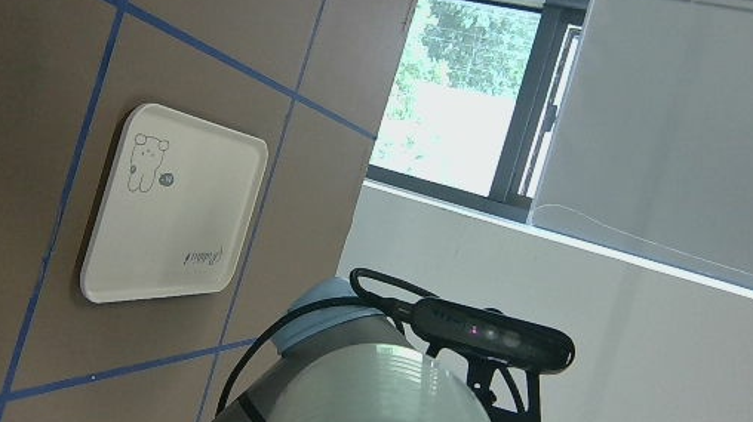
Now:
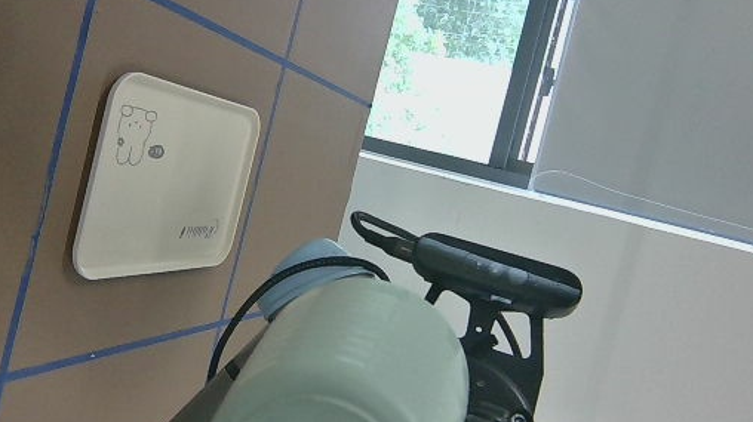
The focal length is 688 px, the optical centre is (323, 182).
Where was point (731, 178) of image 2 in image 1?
[728, 222]
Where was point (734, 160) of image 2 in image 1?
[732, 205]
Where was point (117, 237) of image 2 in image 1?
[124, 262]
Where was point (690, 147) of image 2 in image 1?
[688, 190]
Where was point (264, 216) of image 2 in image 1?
[267, 244]
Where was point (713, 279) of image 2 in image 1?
[708, 322]
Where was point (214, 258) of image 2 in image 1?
[216, 284]
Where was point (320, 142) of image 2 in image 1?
[325, 173]
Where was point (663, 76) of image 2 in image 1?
[664, 118]
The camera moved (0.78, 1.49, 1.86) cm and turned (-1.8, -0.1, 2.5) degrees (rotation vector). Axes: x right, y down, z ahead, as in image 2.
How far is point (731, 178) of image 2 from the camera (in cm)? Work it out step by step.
Match in image 1: (728, 222)
Lens distortion: small
Corrected for the turn = (728, 222) rotated by (1.8, 0.1, -2.5) degrees = (730, 183)
Shift in y = 183 − 178 = 5 px, too small to triangulate
Estimated depth ≈ 200.2 cm
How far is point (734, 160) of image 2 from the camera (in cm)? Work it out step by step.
Match in image 1: (732, 205)
Lens distortion: small
Corrected for the turn = (732, 205) rotated by (1.8, 0.1, -2.5) degrees = (734, 165)
Shift in y = 165 − 160 = 5 px, too small to triangulate
Estimated depth ≈ 200.0 cm
